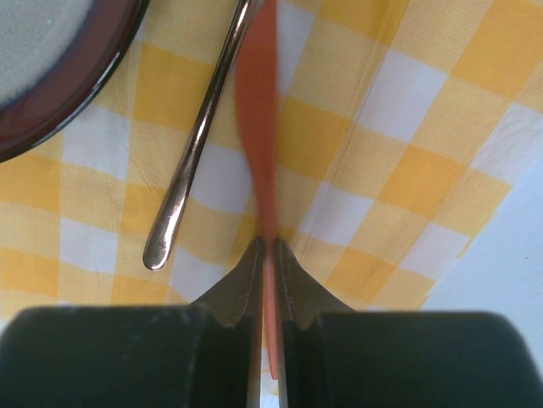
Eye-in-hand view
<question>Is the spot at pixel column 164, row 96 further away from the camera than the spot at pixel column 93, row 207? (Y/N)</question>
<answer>N</answer>
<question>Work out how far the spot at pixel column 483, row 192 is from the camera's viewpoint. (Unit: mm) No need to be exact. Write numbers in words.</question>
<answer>one hundred thirty-six millimetres</answer>
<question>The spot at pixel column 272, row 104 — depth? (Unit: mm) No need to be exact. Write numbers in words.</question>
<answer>one hundred sixteen millimetres</answer>
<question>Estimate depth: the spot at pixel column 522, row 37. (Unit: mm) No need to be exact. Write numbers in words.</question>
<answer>one hundred seven millimetres</answer>
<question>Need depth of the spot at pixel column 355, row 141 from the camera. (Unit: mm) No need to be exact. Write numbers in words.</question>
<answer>one hundred twenty-four millimetres</answer>
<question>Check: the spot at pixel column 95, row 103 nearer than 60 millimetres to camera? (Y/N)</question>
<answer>N</answer>
